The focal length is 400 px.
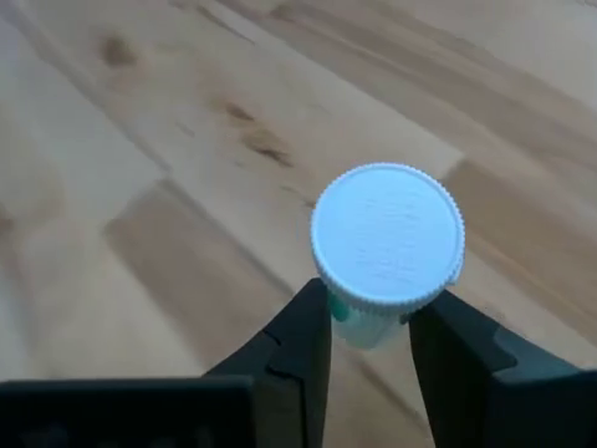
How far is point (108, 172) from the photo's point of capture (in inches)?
8.12

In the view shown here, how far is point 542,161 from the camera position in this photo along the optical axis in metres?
0.15

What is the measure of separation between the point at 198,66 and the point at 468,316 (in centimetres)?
20.1

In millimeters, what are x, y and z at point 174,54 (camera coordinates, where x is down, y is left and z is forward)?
(-96, 70, 234)

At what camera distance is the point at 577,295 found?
13.0 cm

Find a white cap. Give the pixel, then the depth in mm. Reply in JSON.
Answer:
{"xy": [388, 237], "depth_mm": 69}

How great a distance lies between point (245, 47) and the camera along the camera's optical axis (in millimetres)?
222

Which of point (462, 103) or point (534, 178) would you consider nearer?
point (534, 178)

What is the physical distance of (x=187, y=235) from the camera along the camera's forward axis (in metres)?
0.18

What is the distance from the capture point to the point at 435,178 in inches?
6.34

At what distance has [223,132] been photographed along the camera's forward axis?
0.20 m

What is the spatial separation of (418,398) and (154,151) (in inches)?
6.42

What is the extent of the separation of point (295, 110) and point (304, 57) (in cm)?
3.4

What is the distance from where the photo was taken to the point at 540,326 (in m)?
0.13

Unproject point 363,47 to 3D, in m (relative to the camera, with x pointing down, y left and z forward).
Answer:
(-0.089, -0.033, 0.201)

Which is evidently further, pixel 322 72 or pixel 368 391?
pixel 322 72

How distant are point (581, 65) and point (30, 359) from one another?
0.27 meters

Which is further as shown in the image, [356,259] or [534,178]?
[534,178]
